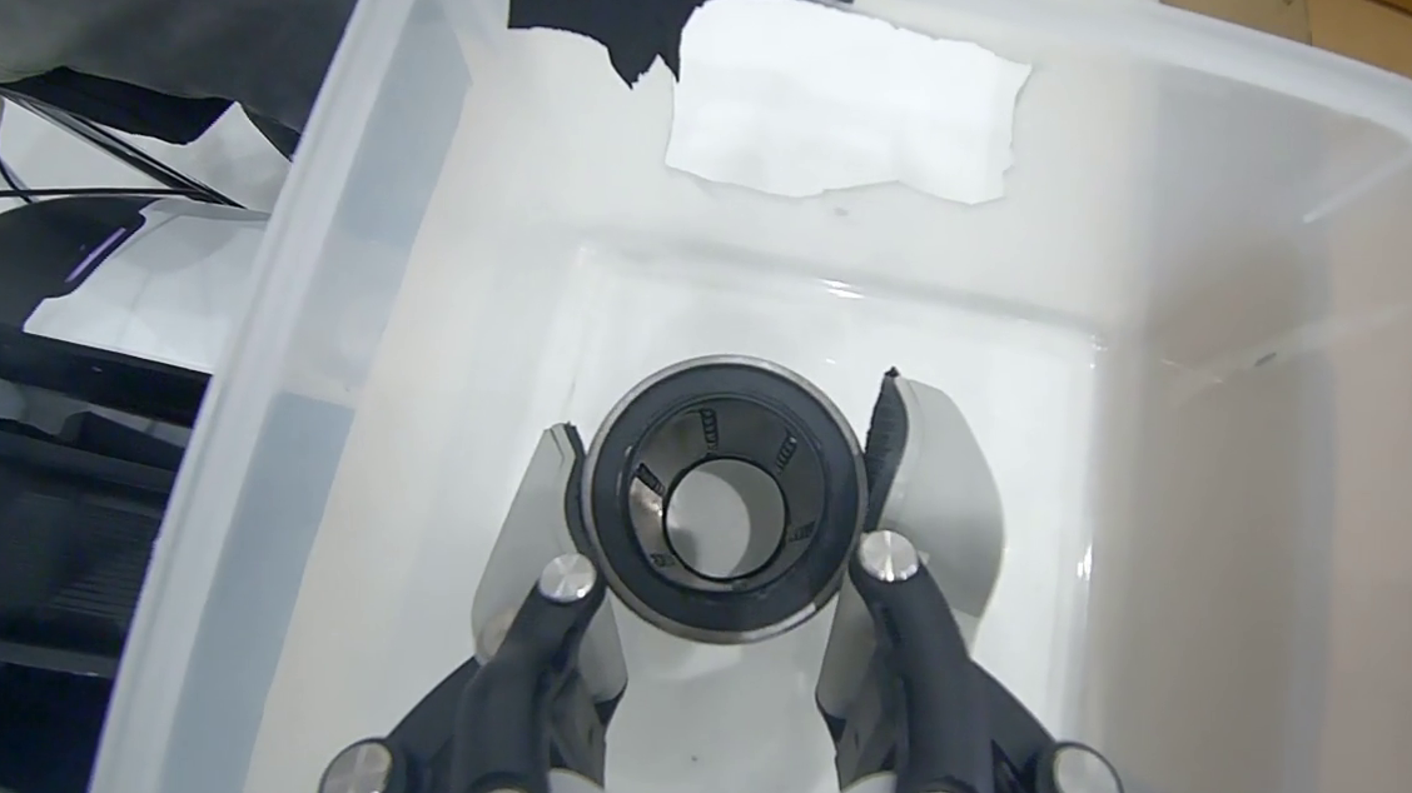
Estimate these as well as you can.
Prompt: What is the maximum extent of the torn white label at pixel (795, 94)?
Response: That's around 0.071 m.

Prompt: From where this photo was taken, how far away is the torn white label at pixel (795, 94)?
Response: Roughly 0.122 m from the viewpoint.

